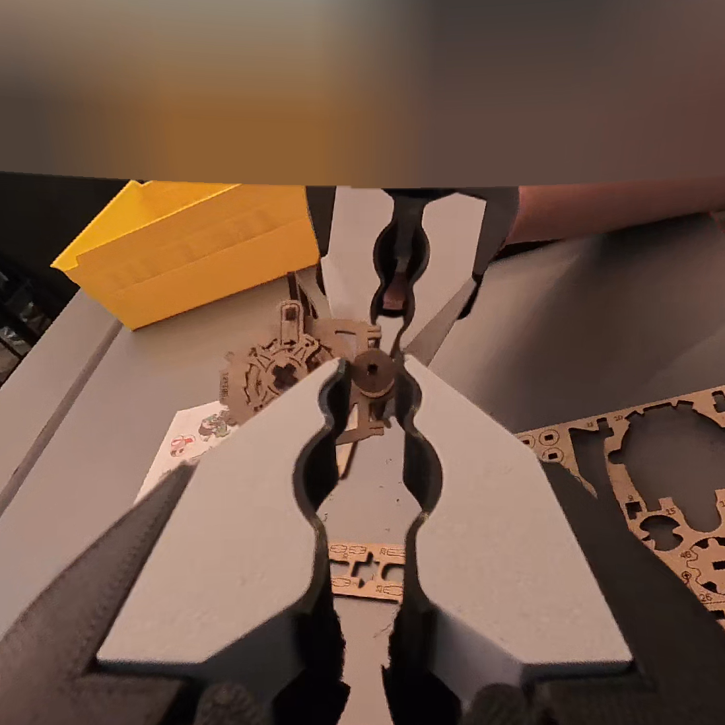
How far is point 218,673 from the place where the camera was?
6.1 cm

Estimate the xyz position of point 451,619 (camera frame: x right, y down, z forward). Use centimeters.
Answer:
(1.2, 3.4, 6.6)

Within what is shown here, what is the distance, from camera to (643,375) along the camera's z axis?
27.7 cm

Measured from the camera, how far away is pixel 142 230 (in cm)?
52.9

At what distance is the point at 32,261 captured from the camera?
0.968 metres

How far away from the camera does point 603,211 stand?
0.344 metres

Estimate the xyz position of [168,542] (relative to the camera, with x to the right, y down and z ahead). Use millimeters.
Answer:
(-29, 28, 79)

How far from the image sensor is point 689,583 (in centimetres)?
19.1

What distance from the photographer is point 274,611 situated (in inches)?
2.64

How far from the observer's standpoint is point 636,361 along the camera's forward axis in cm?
28.5

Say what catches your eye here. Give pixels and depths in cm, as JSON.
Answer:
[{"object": "model", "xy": [372, 372], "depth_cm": 15.5}]
